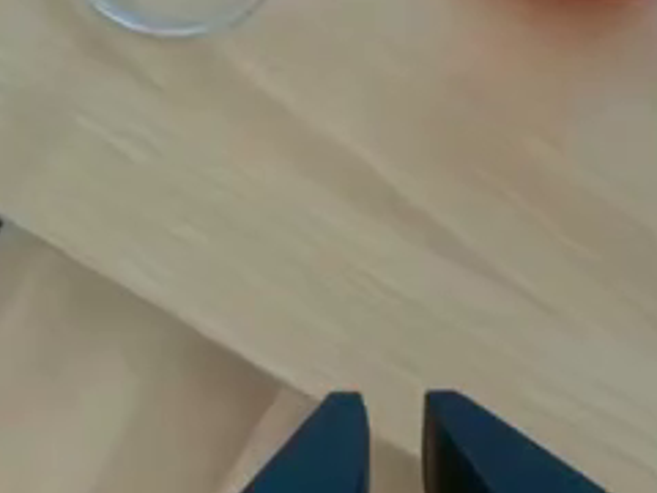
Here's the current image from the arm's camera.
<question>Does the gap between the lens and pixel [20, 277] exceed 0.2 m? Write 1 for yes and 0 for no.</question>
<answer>1</answer>
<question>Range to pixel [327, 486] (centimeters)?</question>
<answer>Roughly 8 cm</answer>
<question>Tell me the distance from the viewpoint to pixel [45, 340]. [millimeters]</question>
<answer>Roughly 358 mm</answer>
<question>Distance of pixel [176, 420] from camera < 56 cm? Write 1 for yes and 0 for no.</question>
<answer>1</answer>
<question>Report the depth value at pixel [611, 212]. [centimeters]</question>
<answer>Roughly 23 cm</answer>
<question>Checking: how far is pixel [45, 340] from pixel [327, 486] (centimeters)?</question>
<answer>Roughly 30 cm</answer>
